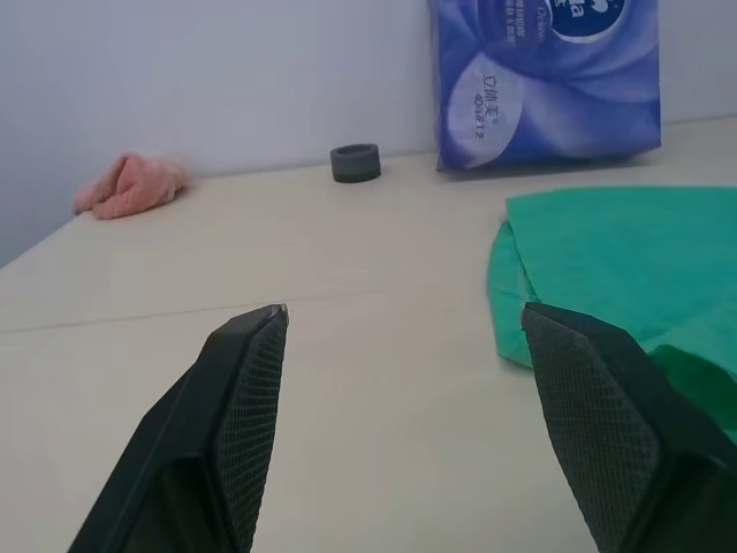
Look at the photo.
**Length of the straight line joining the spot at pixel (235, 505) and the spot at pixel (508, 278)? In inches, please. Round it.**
Best guess: 10 inches.

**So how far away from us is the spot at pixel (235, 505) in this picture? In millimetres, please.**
About 67 millimetres from the camera.

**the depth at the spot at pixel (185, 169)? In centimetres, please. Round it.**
I'd estimate 63 centimetres.

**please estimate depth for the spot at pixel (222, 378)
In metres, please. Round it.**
0.07 metres or so.

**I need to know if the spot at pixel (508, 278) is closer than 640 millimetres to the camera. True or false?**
True.

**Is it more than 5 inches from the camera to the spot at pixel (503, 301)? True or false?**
True.

